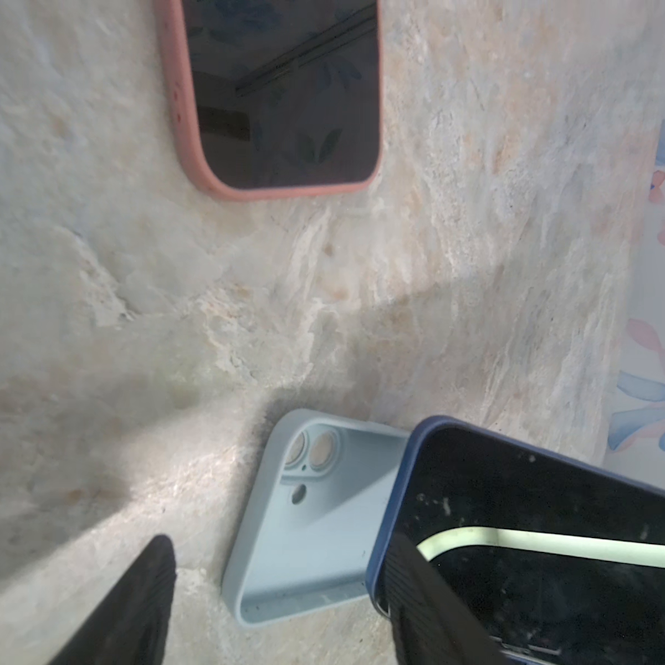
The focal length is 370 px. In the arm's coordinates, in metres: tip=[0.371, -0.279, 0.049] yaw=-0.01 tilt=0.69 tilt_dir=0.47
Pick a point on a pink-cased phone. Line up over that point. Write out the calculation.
Pink-cased phone: pixel (173, 21)
Spot straight below the gripper: (210, 489)
Error right in the picture ≈ -0.012 m
Error up in the picture ≈ 0.119 m
Picture right, in the arm's axes = (cos(yaw), sin(yaw)) = (cos(-0.01), sin(-0.01)) = (1.000, -0.010)
Picture up, in the arm's axes = (-sin(yaw), cos(yaw)) = (0.010, 1.000)
Move = error right × picture right + error up × picture up = -0.012 × (1.000, -0.010) + 0.119 × (0.010, 1.000) = (-0.011, 0.119) m
Goal = tip + move = (0.371, -0.279) + (-0.011, 0.119) = (0.360, -0.160) m
Distance to move = √((-0.011)² + 0.119²) = 0.120 m
Lined up to begin with (within 0.02 m)? 0.120 ≥ 0.02, so no
